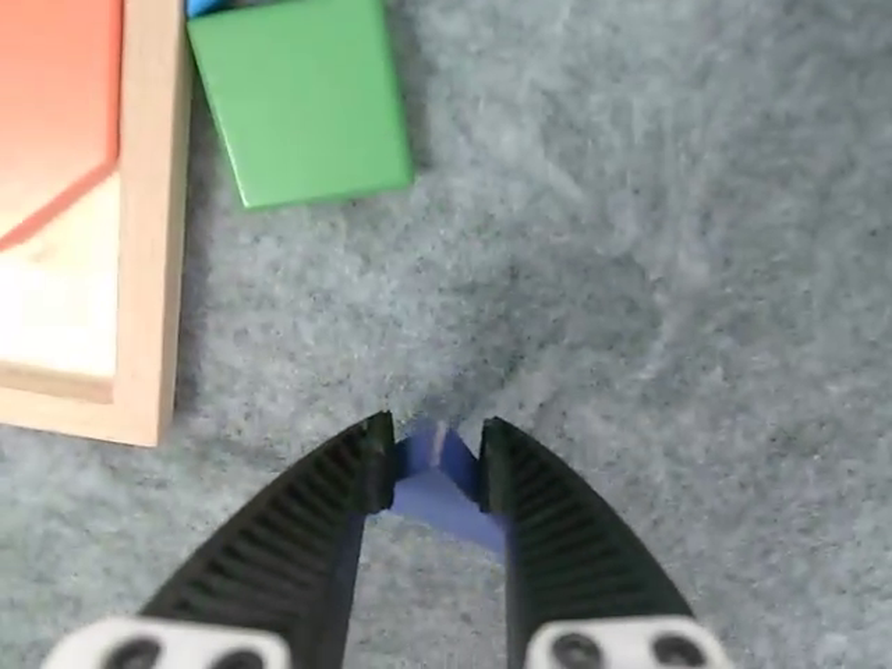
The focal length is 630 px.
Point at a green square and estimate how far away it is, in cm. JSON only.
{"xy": [300, 99], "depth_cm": 12.0}
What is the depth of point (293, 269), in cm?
14.0
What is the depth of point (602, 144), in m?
0.131
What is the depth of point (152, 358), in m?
0.138
